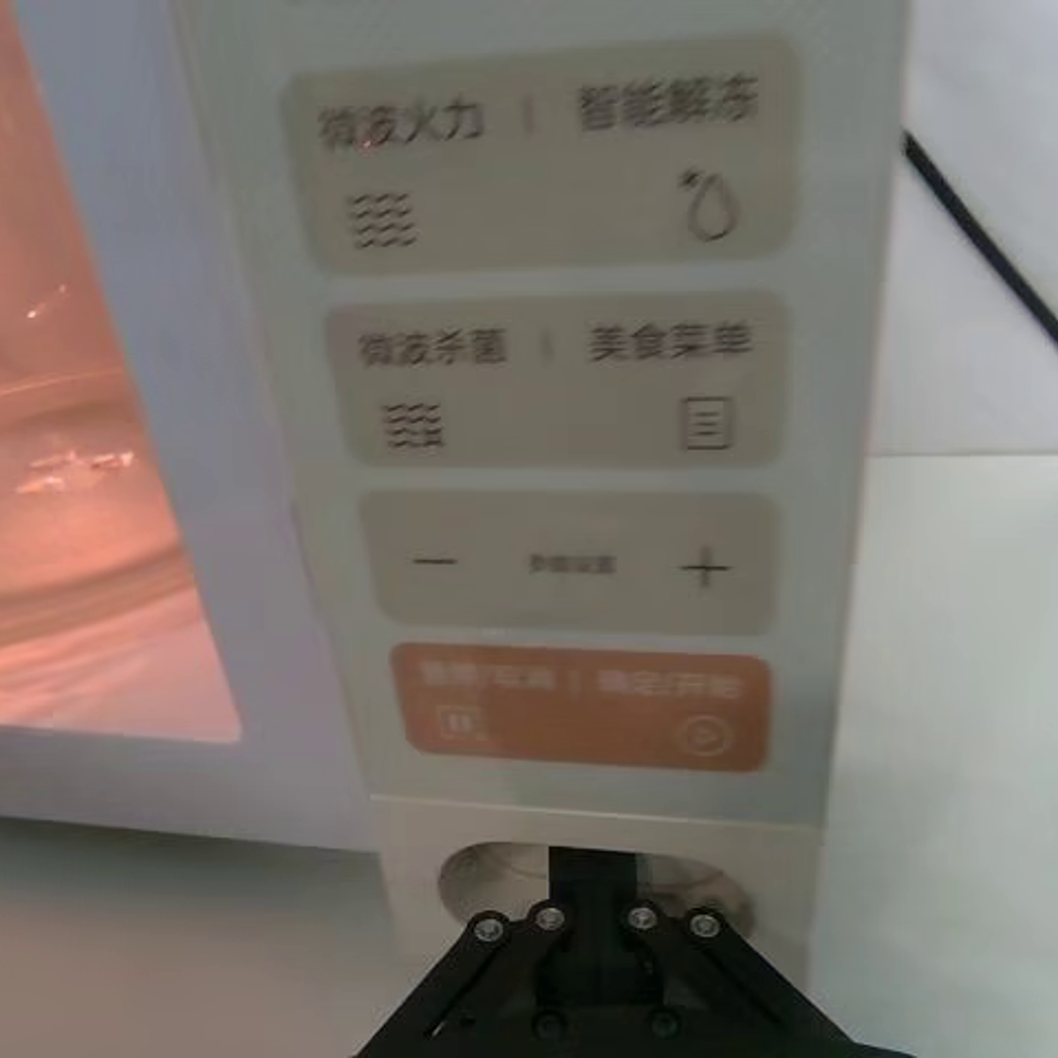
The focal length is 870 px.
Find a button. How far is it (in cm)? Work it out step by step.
Pixel: (671, 563)
Endpoints: (370, 560), (776, 565)
Size in pixels = sqrt((776 - 370)^2 + (565 - 560)^2) = 406 px
Physical size ≈ 5.8 cm
Depth = focal length * physical size / size in pixels = 870 * 5.8 / 406 = 12.4 cm
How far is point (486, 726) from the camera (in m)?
0.14
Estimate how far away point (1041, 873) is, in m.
0.20
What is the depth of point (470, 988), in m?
0.13
